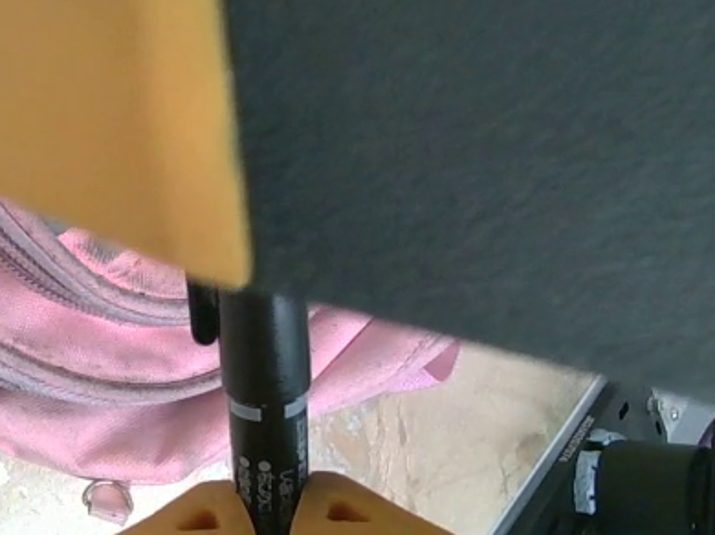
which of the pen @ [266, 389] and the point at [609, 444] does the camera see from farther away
point at [609, 444]
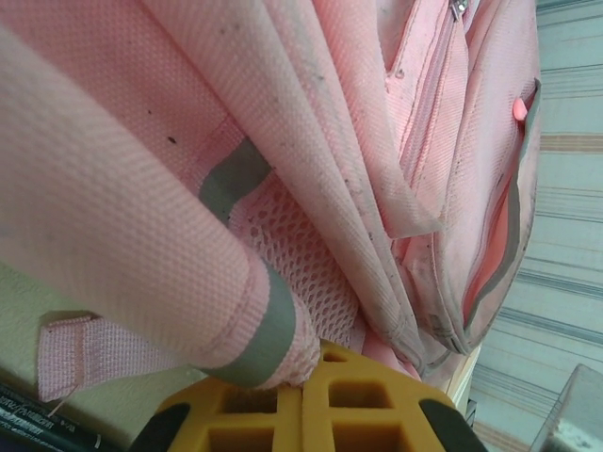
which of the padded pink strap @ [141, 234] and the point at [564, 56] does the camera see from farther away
point at [564, 56]
